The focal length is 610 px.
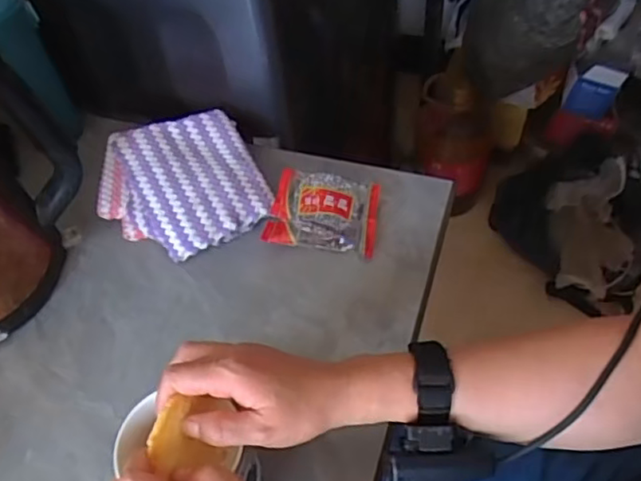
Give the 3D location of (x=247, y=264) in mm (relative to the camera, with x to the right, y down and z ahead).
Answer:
(-71, 24, 598)

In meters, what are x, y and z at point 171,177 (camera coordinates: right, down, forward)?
(-0.152, -0.064, 0.627)

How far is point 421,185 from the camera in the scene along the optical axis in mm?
665

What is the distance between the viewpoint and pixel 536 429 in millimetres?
407

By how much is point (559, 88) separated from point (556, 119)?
0.074m

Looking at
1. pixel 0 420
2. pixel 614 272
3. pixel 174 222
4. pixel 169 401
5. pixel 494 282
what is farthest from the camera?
pixel 494 282

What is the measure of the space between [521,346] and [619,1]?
1045mm

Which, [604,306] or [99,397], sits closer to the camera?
[99,397]

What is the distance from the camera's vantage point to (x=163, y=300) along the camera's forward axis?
0.591 meters

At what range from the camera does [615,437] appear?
0.407 meters

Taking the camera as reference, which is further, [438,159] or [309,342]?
[438,159]

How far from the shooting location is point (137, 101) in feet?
2.446

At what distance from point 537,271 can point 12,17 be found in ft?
3.556

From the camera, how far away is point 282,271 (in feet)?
1.961

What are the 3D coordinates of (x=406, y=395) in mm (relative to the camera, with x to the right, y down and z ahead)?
(58, 104, 413)

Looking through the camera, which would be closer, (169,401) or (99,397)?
(169,401)

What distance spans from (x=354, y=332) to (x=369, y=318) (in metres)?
0.020

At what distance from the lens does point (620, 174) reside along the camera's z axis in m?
1.102

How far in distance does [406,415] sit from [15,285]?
36.5cm

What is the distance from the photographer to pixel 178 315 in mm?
578

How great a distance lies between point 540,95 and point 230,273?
0.957m

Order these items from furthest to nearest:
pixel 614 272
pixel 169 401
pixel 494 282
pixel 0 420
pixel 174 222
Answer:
pixel 494 282 → pixel 614 272 → pixel 174 222 → pixel 0 420 → pixel 169 401

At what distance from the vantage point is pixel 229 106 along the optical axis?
71.1 cm
